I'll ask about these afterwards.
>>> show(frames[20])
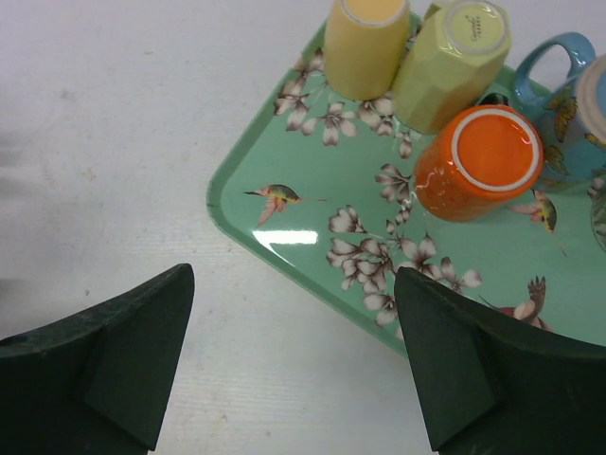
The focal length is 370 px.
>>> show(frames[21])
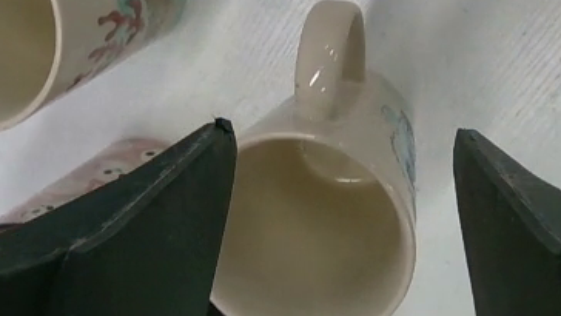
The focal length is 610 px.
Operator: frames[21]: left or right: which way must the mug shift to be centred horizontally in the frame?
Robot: Right.
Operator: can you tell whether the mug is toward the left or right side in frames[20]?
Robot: Right.
